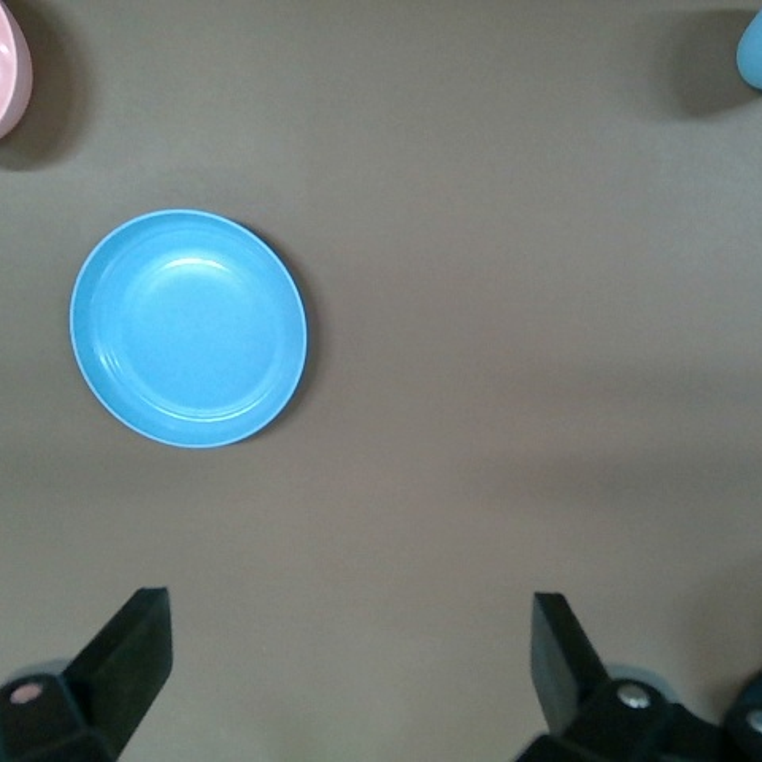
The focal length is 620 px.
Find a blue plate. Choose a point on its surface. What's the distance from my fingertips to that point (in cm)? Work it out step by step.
Where the fingertips would meet: at (357, 607), depth ≈ 16.4 cm
Blue plate: at (188, 313), depth ≈ 51.9 cm
Forward = object depth - fingertip depth = 51.9 - 16.4 = 35.5 cm
Right of the fingertips ≈ -16.7 cm
Down from the fingertips ≈ -11.9 cm
Distance = √(forward² + right² + down²) = √(35.5² + (-16.7)² + (-11.9)²) = 41.0 cm
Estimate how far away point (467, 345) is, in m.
0.523
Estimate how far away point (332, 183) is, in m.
0.498
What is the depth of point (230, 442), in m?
0.526
